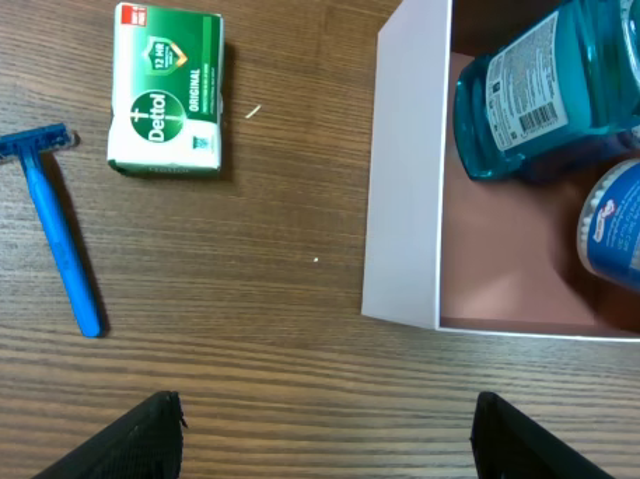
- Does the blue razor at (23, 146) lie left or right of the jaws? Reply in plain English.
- In this image, the blue razor at (23, 146) sits on the gripper's left.
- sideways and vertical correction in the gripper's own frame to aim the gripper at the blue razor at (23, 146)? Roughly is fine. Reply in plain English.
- To line the gripper up with the blue razor at (23, 146) in its own frame, it should move 0.16m to the left and 0.02m up.
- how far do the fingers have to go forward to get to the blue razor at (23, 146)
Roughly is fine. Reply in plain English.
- Along the gripper's pointing direction, the blue razor at (23, 146) lies ahead of the fingertips by 0.16m.
